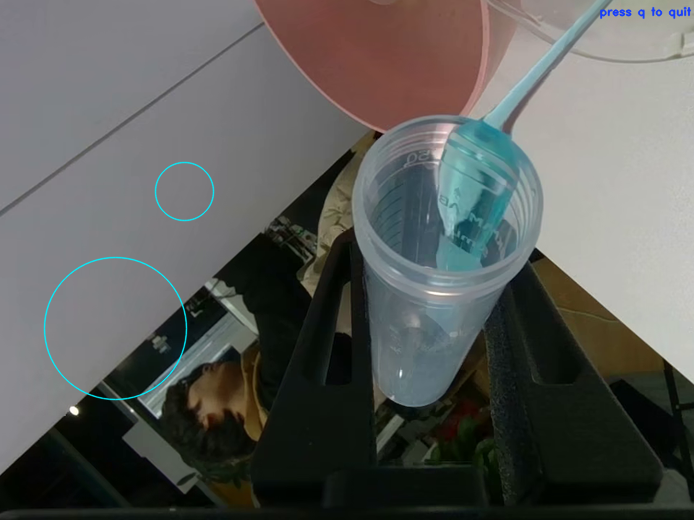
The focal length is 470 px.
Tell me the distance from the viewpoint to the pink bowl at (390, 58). About 258mm.
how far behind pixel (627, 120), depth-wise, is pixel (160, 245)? About 306mm.
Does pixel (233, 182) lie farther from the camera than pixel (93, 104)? Yes.
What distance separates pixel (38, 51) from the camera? About 272mm.
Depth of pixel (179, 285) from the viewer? About 647mm.
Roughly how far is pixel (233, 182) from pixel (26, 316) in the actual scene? About 244mm.
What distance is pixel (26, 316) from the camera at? About 435mm.
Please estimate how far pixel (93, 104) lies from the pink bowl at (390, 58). About 208mm.
